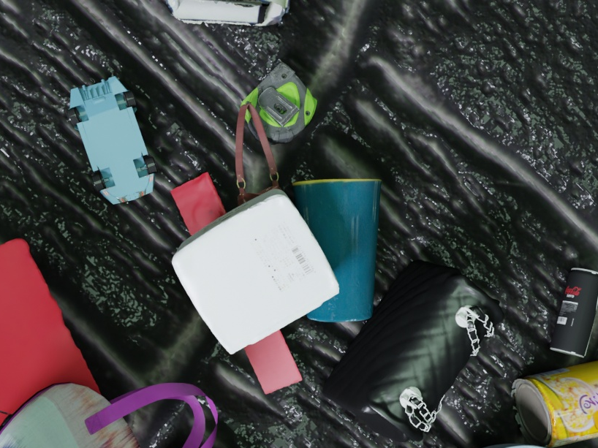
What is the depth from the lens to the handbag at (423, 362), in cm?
57.2
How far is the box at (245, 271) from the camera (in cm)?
55.7
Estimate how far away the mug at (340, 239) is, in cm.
59.3
